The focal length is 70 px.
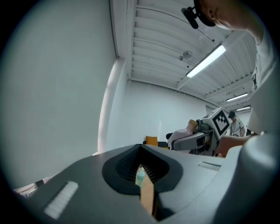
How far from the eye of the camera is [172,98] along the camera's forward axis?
2448mm

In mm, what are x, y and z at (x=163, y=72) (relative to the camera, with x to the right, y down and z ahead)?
(814, -1326, 1988)

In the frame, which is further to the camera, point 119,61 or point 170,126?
point 170,126

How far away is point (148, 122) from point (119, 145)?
1200 millimetres

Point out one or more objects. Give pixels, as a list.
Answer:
- bottle (140, 177)

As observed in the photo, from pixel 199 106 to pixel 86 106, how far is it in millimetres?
4122

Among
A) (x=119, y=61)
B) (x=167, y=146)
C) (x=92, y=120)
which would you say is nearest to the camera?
(x=92, y=120)

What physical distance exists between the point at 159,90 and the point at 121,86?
5.152 feet

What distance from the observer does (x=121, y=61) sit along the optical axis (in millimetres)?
1267

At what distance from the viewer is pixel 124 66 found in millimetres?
1345

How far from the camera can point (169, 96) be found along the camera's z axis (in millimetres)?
2448

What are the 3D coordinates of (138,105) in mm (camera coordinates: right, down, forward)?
(-36, -203, 2214)

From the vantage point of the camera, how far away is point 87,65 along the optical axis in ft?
1.706

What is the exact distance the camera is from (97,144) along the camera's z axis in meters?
0.903

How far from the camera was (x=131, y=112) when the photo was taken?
2143 mm

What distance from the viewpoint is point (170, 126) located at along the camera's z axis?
2230 millimetres

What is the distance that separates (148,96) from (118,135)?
1665mm

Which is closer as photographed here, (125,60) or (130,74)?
(125,60)
